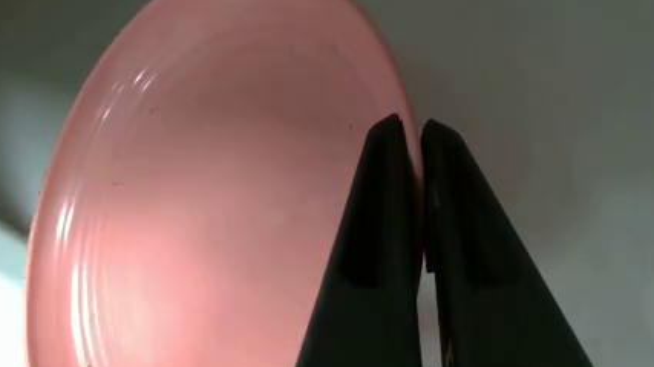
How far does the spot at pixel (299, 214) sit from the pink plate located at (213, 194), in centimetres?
3.6 centimetres
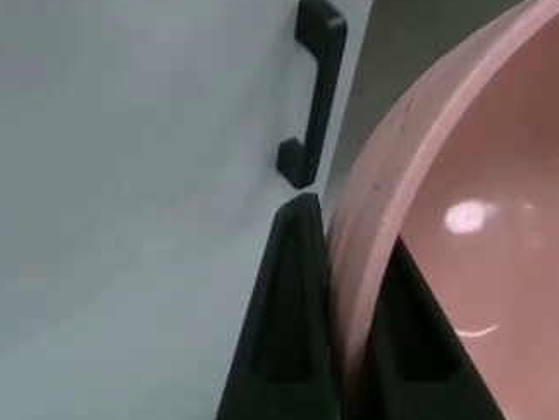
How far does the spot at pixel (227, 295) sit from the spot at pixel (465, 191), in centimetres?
26.8 centimetres
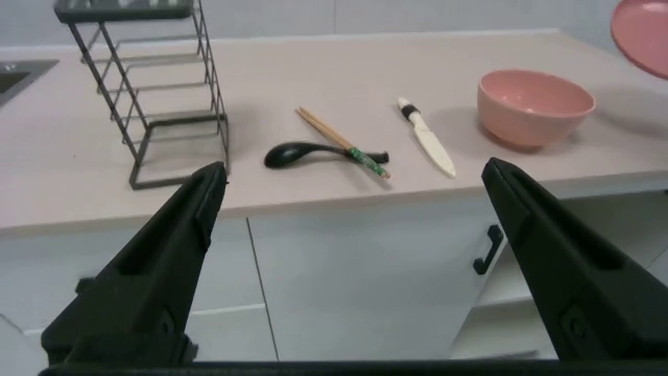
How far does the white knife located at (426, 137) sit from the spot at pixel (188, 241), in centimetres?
44.3 centimetres
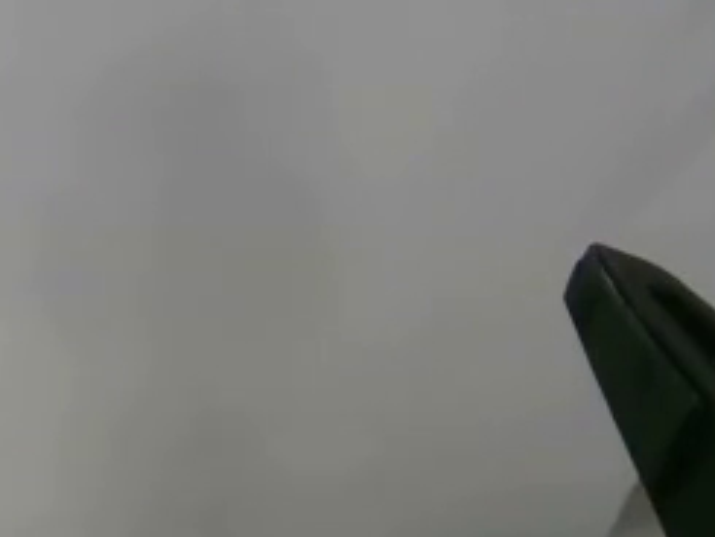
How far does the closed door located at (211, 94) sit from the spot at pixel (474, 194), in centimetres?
12.5 centimetres
